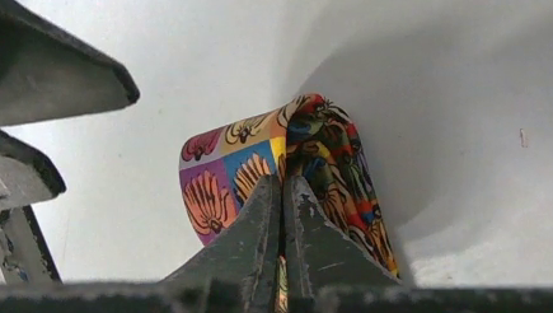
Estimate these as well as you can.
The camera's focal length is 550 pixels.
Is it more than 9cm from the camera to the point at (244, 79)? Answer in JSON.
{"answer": true}

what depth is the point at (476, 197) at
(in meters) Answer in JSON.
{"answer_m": 0.148}

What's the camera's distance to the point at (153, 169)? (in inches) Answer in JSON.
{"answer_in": 10.8}

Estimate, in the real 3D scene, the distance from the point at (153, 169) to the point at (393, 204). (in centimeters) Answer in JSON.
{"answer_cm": 14.3}

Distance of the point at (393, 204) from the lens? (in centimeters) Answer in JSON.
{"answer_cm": 17.0}

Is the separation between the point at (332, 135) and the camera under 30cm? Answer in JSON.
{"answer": true}

